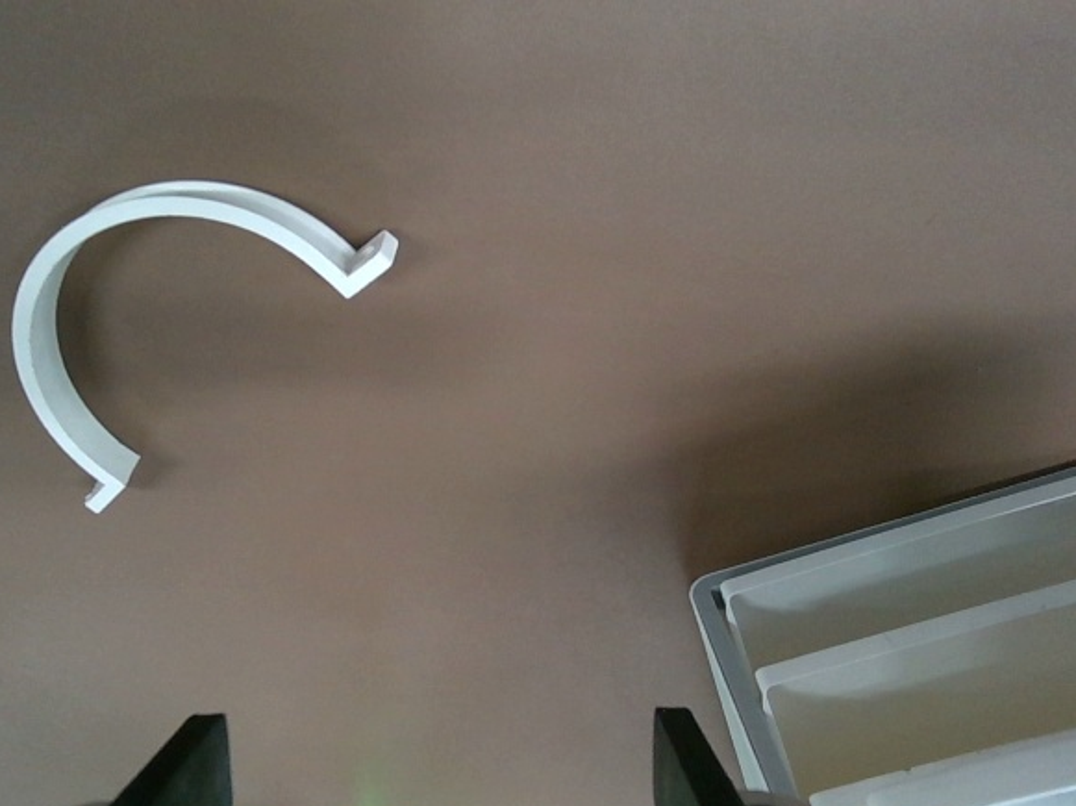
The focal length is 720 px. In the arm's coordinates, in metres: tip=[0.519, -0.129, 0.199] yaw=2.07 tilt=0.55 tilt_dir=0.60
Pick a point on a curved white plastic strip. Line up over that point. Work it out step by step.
Curved white plastic strip: at (276, 221)
Going straight down, the gripper lands at: (435, 324)
Error right in the image ≈ -0.058 m
Error up in the image ≈ 0.057 m
Image right, in the arm's axes = (cos(yaw), sin(yaw)) = (cos(2.07), sin(2.07)) = (-0.479, 0.878)
Image up, in the arm's axes = (-sin(yaw), cos(yaw)) = (-0.878, -0.479)
Move = error right * image right + error up * image up = -0.058 * (-0.479, 0.878) + 0.057 * (-0.878, -0.479) = (-0.022, -0.078) m
New position = tip + move = (0.519, -0.129) + (-0.022, -0.078) = (0.497, -0.207) m
Distance to move = sqrt((-0.022)^2 + (-0.078)^2) = 0.081 m
Lined up to begin with (within 0.02 m)? 0.081 >= 0.02, so no
